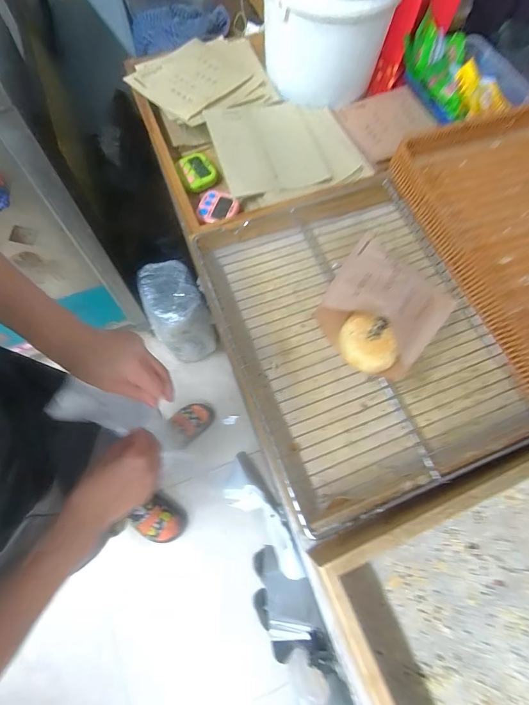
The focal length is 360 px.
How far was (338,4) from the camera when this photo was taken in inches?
19.61

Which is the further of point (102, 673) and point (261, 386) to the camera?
point (102, 673)

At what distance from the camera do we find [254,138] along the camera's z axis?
58.7 cm

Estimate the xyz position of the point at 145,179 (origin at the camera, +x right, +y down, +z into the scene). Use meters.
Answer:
(-0.513, -0.749, 1.562)

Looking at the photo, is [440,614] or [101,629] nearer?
[440,614]

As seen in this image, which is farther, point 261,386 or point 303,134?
point 303,134

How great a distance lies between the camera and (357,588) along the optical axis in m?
0.38

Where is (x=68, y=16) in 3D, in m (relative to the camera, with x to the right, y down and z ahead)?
(-0.690, -1.187, 1.274)

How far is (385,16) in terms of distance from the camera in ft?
1.67

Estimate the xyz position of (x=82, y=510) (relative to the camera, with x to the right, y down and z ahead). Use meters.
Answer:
(-0.190, 0.165, 0.379)

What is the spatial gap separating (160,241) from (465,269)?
3.125 ft

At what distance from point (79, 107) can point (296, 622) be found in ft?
6.04

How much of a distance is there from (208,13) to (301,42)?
37.9 centimetres

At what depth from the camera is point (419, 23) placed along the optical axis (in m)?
0.57

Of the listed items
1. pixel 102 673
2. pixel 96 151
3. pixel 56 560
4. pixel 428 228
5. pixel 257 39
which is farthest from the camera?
pixel 96 151

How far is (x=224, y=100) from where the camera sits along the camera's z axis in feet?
1.97

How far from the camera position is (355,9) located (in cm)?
50.0

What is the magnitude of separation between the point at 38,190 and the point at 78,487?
0.62 m

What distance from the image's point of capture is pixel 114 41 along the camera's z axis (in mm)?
1337

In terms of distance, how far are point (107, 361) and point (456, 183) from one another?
0.53m

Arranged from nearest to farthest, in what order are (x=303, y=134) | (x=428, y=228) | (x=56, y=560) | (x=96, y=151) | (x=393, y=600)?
(x=56, y=560) < (x=393, y=600) < (x=428, y=228) < (x=303, y=134) < (x=96, y=151)

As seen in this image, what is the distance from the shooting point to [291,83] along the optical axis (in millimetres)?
659

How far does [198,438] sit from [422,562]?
37.20 inches
